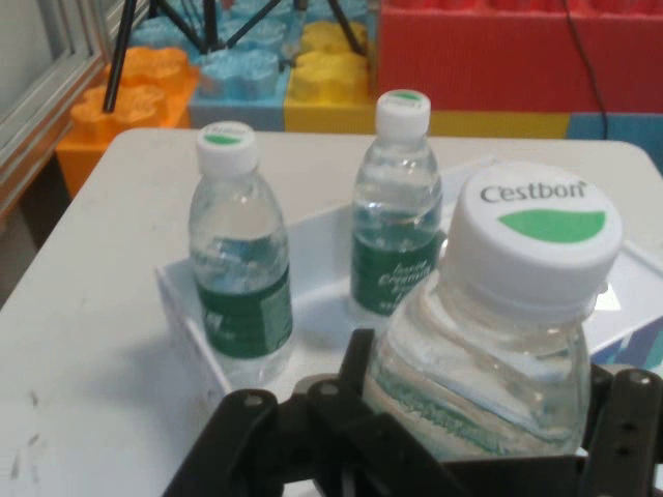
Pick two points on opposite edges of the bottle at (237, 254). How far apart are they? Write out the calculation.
Actual size ≈ 5.6 cm
Opposite edges: (191, 257), (287, 251)
Size in the image = √((287 − 191)² + (257 − 251)²) = 96 px
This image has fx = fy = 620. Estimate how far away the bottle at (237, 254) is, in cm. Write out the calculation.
Depth = focal length × actual size ÷ size in the image = 620 × 5.6 ÷ 96 = 36.2 cm
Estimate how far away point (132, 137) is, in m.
0.707
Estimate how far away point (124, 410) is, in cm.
41.7
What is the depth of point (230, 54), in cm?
102.5
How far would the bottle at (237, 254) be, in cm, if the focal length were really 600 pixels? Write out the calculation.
Depth = focal length × actual size ÷ size in the image = 600 × 5.6 ÷ 96 = 35.0 cm
